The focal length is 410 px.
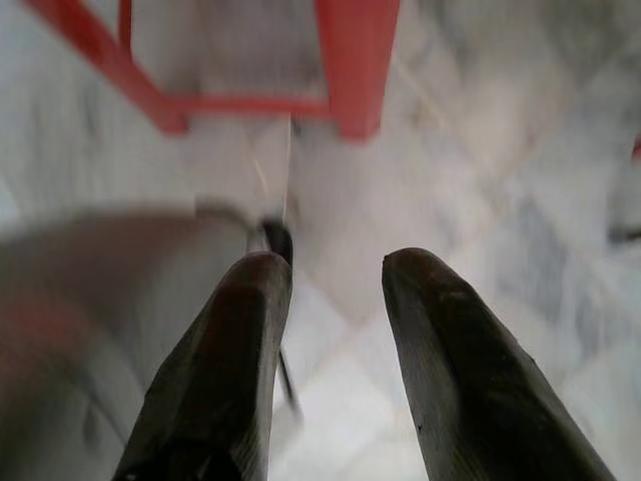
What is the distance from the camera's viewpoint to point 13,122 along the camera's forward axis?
629 millimetres

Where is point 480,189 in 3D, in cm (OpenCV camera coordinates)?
(24.7, -7.0, 62.1)

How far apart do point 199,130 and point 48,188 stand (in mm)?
261

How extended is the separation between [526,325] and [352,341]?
0.278 metres

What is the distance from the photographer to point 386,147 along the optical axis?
61.8 centimetres

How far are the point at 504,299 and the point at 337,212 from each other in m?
0.297

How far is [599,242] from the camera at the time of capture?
24.59 inches

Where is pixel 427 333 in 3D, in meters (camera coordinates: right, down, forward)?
(0.019, 0.017, 0.070)

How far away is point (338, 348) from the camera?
64.3 cm

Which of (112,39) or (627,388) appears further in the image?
(627,388)

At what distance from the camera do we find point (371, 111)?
19.13 inches

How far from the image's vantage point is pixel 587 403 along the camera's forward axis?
2.120 feet

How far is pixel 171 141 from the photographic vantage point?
2.043 ft

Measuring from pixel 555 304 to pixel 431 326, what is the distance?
673 millimetres

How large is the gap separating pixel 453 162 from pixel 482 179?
5.2 cm

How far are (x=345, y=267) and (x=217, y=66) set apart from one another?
0.361 metres

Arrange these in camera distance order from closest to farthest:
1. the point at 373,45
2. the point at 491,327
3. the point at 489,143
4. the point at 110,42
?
the point at 491,327 → the point at 373,45 → the point at 110,42 → the point at 489,143

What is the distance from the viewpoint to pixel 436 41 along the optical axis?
1.991 ft

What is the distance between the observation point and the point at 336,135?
0.617m

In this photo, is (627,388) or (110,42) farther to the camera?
(627,388)

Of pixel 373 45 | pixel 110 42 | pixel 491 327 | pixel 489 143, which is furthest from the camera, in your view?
pixel 489 143

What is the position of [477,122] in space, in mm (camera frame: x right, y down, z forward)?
(240, -172, 614)

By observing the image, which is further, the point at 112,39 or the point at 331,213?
the point at 331,213
